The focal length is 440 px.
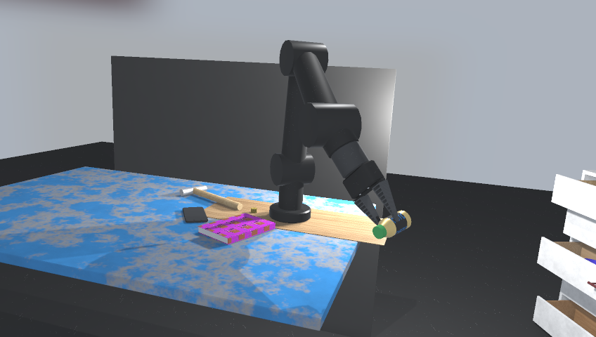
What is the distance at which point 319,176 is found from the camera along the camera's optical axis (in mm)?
2012

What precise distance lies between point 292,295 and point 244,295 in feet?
0.345

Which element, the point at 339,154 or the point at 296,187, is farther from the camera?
the point at 296,187

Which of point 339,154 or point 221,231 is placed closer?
point 339,154

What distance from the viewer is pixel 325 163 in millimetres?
1993

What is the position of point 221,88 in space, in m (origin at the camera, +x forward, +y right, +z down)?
(2.073, -0.356, -0.376)

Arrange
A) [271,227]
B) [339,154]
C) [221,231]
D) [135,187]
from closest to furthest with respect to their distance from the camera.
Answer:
[339,154] → [221,231] → [271,227] → [135,187]

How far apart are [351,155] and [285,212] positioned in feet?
1.605

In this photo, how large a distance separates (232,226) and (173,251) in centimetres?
21.0

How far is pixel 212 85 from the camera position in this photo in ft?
6.835

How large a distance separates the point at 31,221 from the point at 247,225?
65.7cm

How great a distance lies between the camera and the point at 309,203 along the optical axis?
1703mm

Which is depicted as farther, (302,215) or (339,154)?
(302,215)

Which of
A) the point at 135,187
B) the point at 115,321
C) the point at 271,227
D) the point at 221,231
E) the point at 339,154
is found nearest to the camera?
the point at 339,154

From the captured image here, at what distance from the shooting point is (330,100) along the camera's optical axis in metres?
1.100

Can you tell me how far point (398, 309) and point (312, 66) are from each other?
1.631m

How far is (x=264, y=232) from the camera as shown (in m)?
1.357

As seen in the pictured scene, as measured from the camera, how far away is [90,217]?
55.62 inches

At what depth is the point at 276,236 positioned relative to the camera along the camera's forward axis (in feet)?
4.361

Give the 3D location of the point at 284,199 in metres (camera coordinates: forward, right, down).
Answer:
(1.470, -0.045, 0.101)

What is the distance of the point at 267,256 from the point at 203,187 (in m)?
0.667

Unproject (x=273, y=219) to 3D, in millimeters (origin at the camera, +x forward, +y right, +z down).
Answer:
(1474, -81, 169)

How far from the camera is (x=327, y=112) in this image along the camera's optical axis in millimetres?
1030
